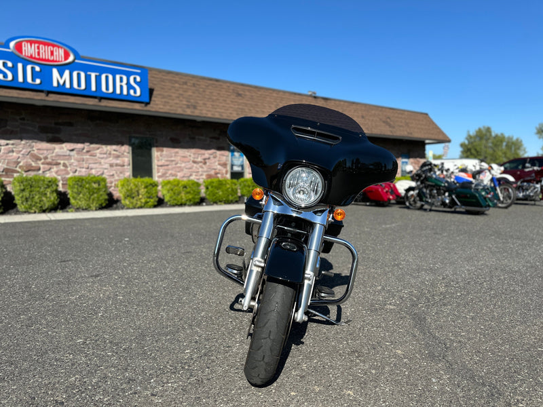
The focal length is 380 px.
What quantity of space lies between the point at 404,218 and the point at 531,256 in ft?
13.3

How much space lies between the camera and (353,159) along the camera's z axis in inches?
98.6

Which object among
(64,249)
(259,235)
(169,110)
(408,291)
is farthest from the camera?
(169,110)

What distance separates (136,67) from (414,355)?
12.1 meters

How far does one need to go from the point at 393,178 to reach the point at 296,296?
1111 millimetres

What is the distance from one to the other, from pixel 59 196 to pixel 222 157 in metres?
5.77

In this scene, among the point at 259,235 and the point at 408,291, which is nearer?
the point at 259,235

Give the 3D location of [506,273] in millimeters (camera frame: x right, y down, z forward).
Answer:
(2988, 895, 4793)

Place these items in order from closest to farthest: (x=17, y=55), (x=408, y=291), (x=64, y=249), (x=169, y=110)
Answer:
1. (x=408, y=291)
2. (x=64, y=249)
3. (x=17, y=55)
4. (x=169, y=110)

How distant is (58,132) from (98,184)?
216cm

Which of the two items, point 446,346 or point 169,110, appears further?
point 169,110

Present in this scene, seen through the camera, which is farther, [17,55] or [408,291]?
[17,55]

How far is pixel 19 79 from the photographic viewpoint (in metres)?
10.2

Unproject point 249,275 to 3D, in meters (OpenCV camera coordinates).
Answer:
(-0.15, 0.48, 2.47)

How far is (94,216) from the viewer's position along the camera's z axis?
9500 millimetres

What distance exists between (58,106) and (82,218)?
4046 mm

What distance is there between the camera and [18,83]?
33.4 feet

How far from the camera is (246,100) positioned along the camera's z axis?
49.9ft

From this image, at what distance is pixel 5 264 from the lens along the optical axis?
15.8 feet

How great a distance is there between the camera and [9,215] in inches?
381

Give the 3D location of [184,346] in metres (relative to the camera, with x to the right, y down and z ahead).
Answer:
(-0.64, 1.05, 2.77)

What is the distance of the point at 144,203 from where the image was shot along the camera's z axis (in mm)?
11664

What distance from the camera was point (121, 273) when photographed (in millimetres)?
4520
